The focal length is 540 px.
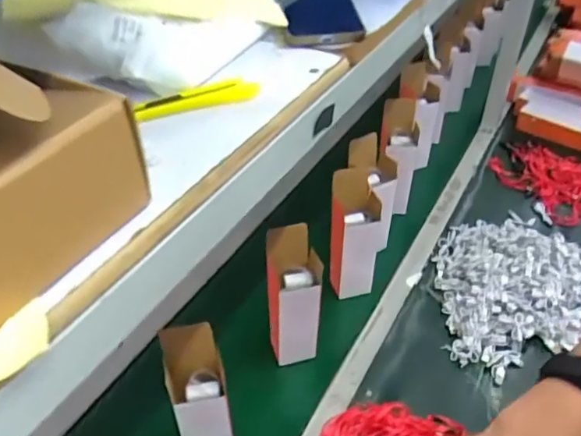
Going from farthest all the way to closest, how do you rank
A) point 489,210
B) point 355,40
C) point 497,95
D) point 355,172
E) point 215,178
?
point 497,95
point 489,210
point 355,172
point 355,40
point 215,178

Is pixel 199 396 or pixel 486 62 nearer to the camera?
pixel 199 396

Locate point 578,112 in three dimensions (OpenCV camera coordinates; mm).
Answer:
(652, -239, 1207)

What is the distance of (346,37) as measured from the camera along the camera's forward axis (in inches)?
19.41

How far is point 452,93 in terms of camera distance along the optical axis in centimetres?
127.1

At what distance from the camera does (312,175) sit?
3.016ft

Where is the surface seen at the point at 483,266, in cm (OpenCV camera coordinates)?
(34.3, 8.6, 95.4)

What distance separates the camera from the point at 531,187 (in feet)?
3.73

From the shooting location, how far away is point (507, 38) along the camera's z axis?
1.20 metres

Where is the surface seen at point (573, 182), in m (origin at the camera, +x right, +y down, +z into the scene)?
(0.589, -0.075, 1.107)

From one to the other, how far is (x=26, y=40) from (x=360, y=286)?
27.74 inches

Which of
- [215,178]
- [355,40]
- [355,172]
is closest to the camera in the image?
[215,178]

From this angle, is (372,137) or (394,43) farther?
(372,137)

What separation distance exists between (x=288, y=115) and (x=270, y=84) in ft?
0.25

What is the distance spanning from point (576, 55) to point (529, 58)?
398 mm

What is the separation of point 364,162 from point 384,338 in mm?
307

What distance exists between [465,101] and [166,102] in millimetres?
1179

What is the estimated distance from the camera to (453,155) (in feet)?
5.04

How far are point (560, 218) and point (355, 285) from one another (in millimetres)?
450

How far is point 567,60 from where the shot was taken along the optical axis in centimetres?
118.8

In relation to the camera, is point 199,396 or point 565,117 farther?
point 565,117

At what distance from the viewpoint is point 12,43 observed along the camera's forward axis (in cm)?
44.2

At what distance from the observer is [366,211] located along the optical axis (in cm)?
89.6
